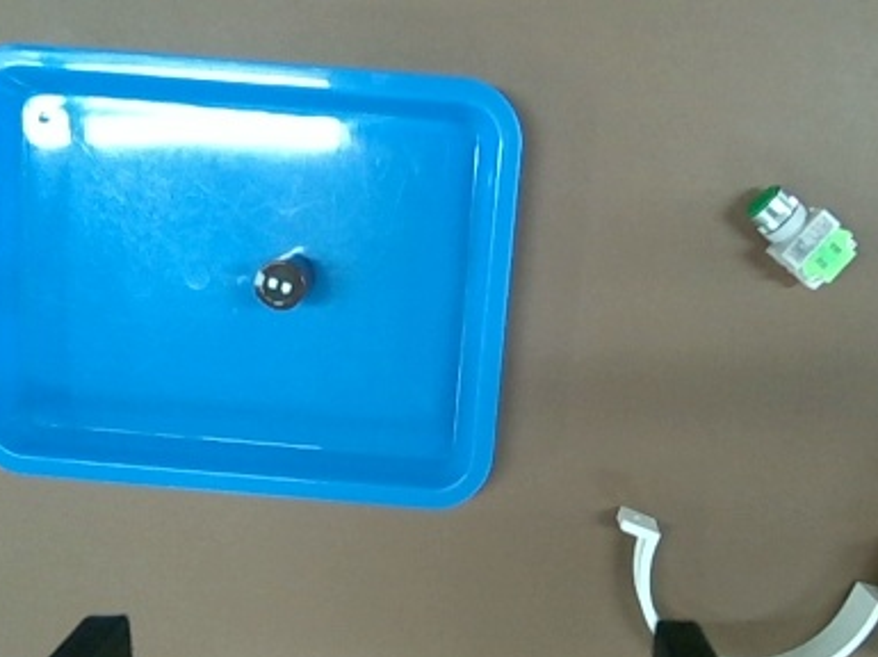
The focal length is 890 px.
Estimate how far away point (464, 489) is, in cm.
55.7
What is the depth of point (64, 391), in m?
0.58
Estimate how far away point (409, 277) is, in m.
0.56
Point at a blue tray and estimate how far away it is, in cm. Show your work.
Pixel: (240, 268)
Edge pixels: (211, 489), (246, 64)
Apparent span = √((246 - 211)² + (489 - 64)²) = 426 px
Real span ≈ 26.2 cm
Distance = focal length × real span / apparent span = 890 × 26.2 / 426 = 54.7 cm
